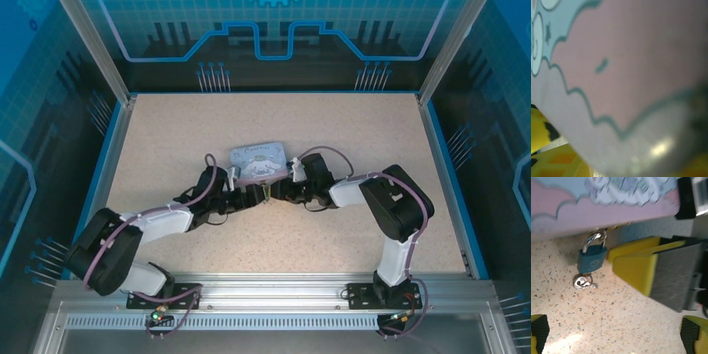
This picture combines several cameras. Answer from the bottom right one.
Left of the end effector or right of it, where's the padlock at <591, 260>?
left
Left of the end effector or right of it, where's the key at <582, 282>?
left
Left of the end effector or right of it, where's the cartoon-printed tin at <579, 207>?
left
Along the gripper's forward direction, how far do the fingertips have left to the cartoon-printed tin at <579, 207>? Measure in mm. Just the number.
7
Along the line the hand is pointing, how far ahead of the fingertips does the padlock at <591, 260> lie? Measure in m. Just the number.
0.055
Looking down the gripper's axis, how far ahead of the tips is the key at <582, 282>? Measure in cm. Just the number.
6.5
